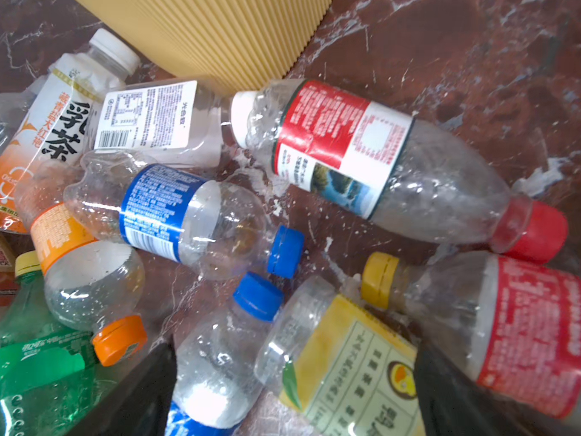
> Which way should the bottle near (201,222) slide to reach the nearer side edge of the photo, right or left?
left
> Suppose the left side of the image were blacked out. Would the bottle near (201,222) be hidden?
yes
